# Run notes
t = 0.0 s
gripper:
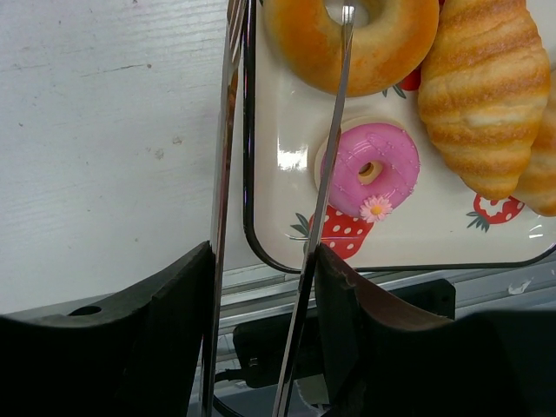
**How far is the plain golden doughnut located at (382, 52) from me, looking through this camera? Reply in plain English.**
From where the picture was taken, the plain golden doughnut located at (382, 52) is about 0.187 m away.

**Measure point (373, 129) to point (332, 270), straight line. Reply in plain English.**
The segment joining point (373, 129) and point (332, 270) has a length of 0.125 m.

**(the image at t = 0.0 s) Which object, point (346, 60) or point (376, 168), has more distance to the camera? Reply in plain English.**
From the camera's viewpoint, the farther of point (346, 60) and point (376, 168) is point (376, 168).

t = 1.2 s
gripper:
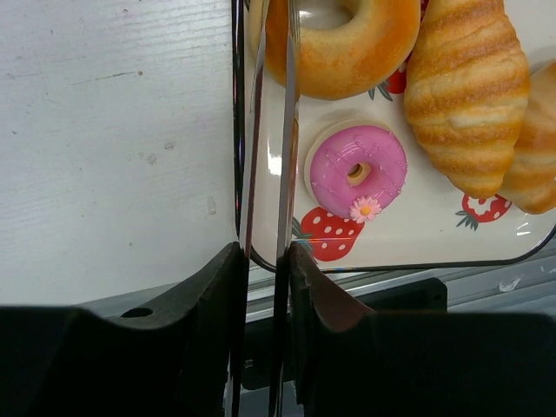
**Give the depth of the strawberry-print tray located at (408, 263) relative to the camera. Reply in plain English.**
The camera is separated from the strawberry-print tray located at (408, 263) by 0.278 m.

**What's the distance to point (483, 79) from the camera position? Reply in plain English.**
The depth of point (483, 79) is 0.186 m.

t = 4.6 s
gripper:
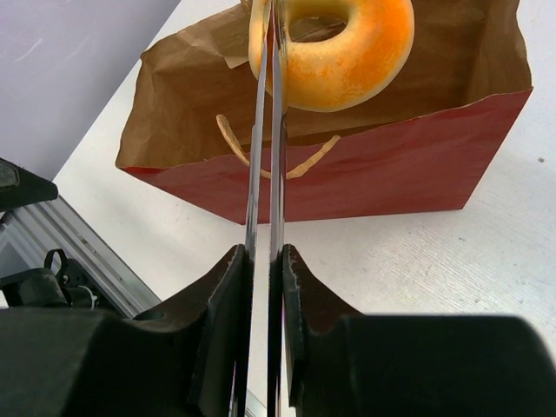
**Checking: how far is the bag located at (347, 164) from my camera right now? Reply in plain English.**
The bag located at (347, 164) has a depth from the camera of 0.287 m.

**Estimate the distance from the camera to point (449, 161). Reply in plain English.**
The estimated depth of point (449, 161) from the camera is 0.292 m.

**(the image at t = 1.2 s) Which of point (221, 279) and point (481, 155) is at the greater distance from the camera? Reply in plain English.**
Of point (221, 279) and point (481, 155), the more remote from the camera is point (481, 155).

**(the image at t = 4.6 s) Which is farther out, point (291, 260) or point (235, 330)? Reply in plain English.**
Depth comparison of point (291, 260) and point (235, 330): the farther is point (291, 260).

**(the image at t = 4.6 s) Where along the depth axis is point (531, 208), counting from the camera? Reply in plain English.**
The scene depth at point (531, 208) is 0.424 m.

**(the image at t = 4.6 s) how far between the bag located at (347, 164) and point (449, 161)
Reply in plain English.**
The distance of the bag located at (347, 164) from point (449, 161) is about 0.090 m.

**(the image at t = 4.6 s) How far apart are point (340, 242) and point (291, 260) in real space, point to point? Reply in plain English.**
A straight line from point (340, 242) to point (291, 260) would be 0.380 m long.

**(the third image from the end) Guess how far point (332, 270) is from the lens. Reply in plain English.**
Point (332, 270) is at a depth of 0.110 m.

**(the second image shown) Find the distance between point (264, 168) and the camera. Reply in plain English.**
Point (264, 168) lies at roughly 0.242 m from the camera.

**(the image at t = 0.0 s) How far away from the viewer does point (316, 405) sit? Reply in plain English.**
The distance between the camera and point (316, 405) comes out to 0.343 m.

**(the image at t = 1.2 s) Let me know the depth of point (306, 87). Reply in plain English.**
The z-distance from the camera to point (306, 87) is 0.198 m.

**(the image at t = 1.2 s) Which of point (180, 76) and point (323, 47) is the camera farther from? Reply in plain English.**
Of point (180, 76) and point (323, 47), the more distant from the viewpoint is point (180, 76).

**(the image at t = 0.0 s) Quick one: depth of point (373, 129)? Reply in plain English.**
The range from the camera to point (373, 129) is 0.206 m.

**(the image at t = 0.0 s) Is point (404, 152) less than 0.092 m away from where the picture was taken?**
No

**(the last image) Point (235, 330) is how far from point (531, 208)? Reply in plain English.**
Between point (531, 208) and point (235, 330), the distance is 0.465 m.

